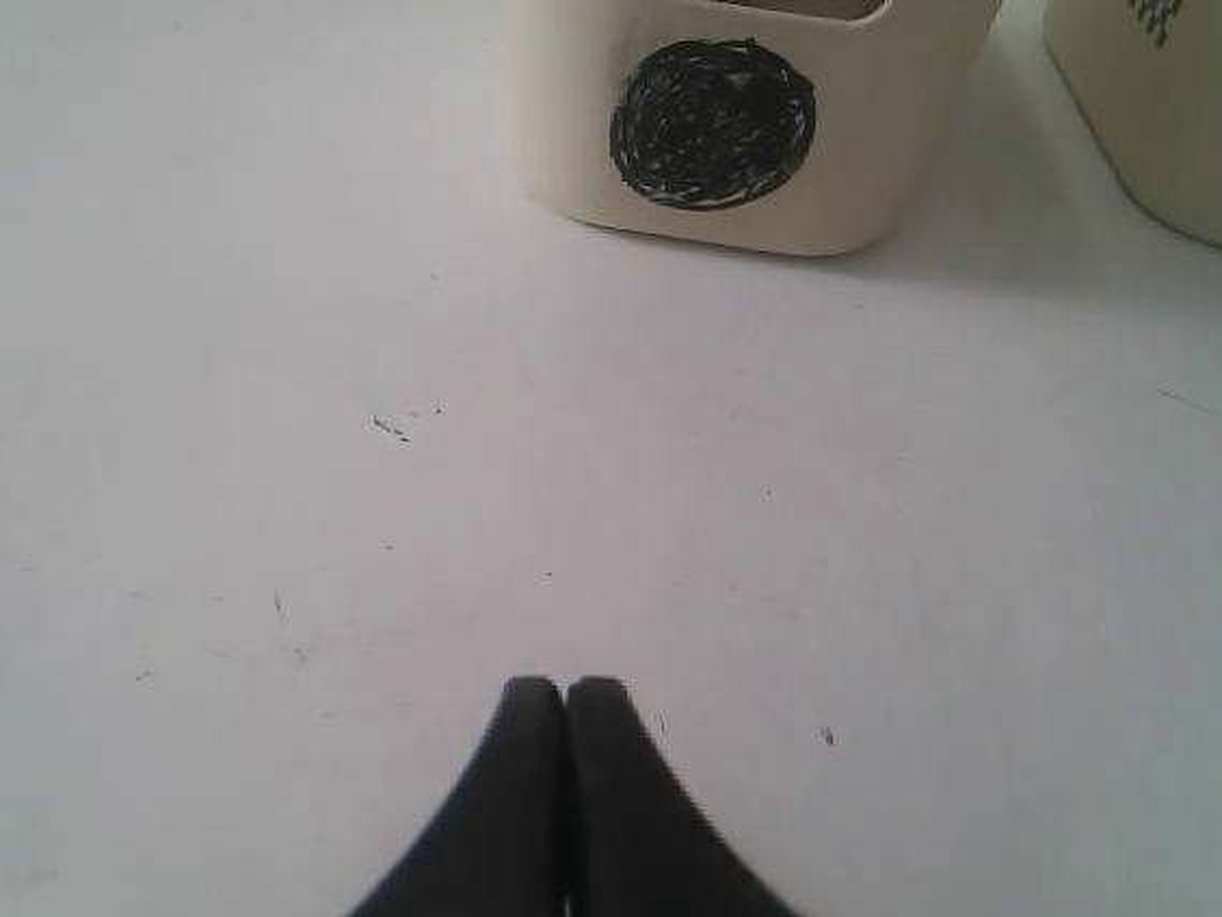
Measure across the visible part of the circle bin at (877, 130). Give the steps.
True size: about 14.7 cm
Edge pixels: (515, 128), (941, 128)
Size in pixels = 941 - 515 = 426 px
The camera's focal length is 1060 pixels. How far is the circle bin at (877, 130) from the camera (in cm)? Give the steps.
Distance = focal length * true size / size in pixels = 1060 * 14.7 / 426 = 36.6 cm
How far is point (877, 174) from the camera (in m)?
0.371
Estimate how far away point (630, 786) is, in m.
0.091
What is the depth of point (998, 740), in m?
0.260
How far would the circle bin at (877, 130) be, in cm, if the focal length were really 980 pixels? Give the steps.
Distance = focal length * true size / size in pixels = 980 * 14.7 / 426 = 33.8 cm
